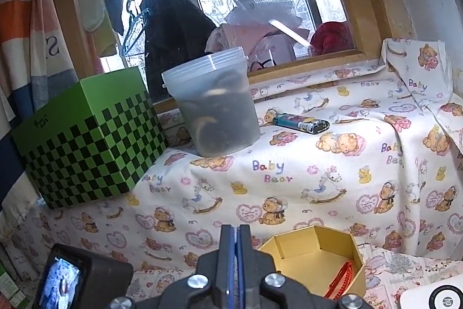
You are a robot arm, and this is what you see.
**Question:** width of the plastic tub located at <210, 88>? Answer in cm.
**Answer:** 7.6 centimetres

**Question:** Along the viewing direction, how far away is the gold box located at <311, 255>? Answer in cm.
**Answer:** 27.4 centimetres

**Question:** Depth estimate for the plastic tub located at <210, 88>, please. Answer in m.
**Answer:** 0.234 metres

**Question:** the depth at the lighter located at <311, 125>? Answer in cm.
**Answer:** 23.8 centimetres

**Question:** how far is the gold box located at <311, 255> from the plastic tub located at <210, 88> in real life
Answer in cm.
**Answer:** 22.0 centimetres

